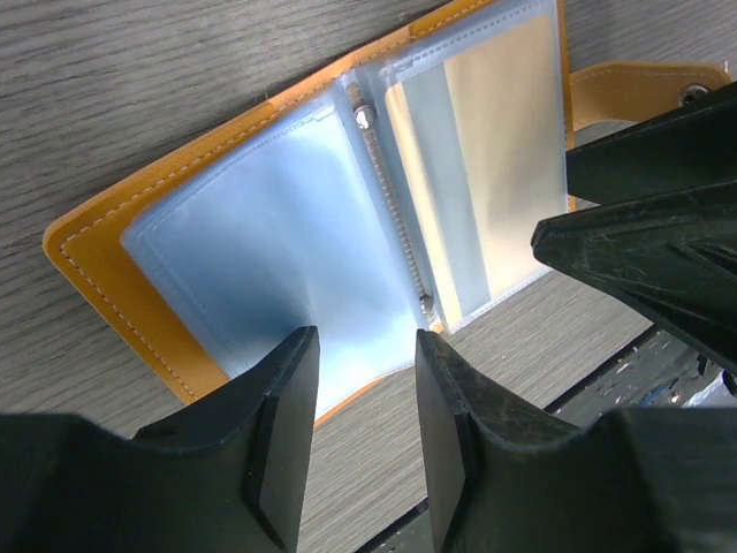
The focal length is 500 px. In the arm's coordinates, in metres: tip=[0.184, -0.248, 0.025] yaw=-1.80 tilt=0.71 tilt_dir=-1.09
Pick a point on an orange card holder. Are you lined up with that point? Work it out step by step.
Orange card holder: at (95, 273)
Where the gripper would land if it went straight down: (348, 327)
Error right in the picture ≈ -0.064 m
Error up in the picture ≈ 0.033 m
Picture right, in the arm's axes = (cos(yaw), sin(yaw)) = (cos(-1.80), sin(-1.80)) = (-0.227, -0.974)
Picture up, in the arm's axes = (-sin(yaw), cos(yaw)) = (0.974, -0.227)
Move = error right × picture right + error up × picture up = -0.064 × (-0.227, -0.974) + 0.033 × (0.974, -0.227) = (0.047, 0.055) m
New position = tip + move = (0.184, -0.248) + (0.047, 0.055) = (0.231, -0.193) m
Distance to move = √(0.047² + 0.055²) = 0.072 m
Lined up (within 0.02 m)? 0.072 ≥ 0.02, so no
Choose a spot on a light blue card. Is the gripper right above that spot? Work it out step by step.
Light blue card: at (266, 242)
Where the gripper would land if it went straight down: (348, 327)
Error right in the picture ≈ -0.024 m
Error up in the picture ≈ 0.033 m
Picture right, in the arm's axes = (cos(yaw), sin(yaw)) = (cos(-1.80), sin(-1.80)) = (-0.227, -0.974)
Picture up, in the arm's axes = (-sin(yaw), cos(yaw)) = (0.974, -0.227)
Move = error right × picture right + error up × picture up = -0.024 × (-0.227, -0.974) + 0.033 × (0.974, -0.227) = (0.038, 0.016) m
New position = tip + move = (0.184, -0.248) + (0.038, 0.016) = (0.222, -0.232) m
Distance to move = √(0.038² + 0.016²) = 0.041 m
Lined up (within 0.02 m)? 0.041 ≥ 0.02, so no
